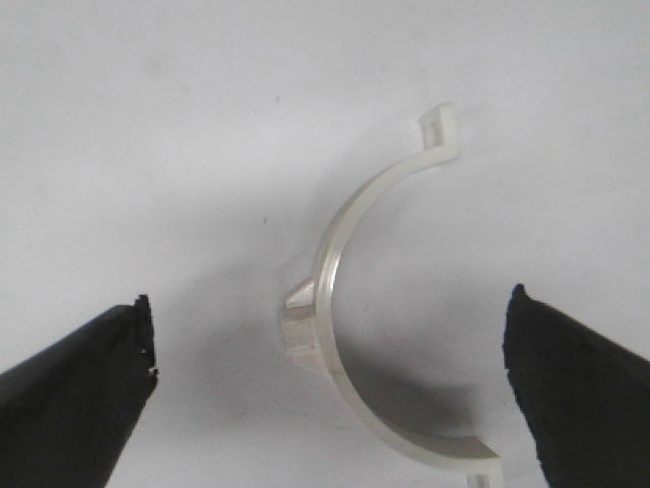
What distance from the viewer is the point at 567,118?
0.21 metres

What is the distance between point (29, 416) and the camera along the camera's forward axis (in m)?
0.06

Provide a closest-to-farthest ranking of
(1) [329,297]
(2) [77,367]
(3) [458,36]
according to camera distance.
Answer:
(2) [77,367]
(1) [329,297]
(3) [458,36]

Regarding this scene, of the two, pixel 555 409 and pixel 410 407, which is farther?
pixel 410 407

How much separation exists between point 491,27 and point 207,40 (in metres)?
0.11

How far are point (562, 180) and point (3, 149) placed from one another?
0.699 ft

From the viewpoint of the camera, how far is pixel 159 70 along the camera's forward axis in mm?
184

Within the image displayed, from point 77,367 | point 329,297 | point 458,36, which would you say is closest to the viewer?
point 77,367

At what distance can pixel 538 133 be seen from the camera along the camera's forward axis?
20.7 cm

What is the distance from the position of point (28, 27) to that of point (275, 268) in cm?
12.2

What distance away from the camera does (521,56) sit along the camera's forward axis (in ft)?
0.68

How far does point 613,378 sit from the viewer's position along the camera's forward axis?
72mm

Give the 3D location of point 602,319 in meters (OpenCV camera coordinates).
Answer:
(0.114, 0.041, 0.207)

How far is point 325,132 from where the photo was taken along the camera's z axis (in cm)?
19.3

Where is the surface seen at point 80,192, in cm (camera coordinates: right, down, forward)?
(-8.7, -1.0, 17.9)

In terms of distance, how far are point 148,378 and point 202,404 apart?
90 millimetres

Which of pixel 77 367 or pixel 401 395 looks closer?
pixel 77 367

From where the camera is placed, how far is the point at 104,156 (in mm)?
180

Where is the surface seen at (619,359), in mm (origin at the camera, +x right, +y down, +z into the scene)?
(43, 20, 74)

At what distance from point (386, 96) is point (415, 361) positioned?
10.4cm

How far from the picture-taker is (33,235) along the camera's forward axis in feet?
0.58

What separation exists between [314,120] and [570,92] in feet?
0.36

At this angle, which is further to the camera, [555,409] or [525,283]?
[525,283]
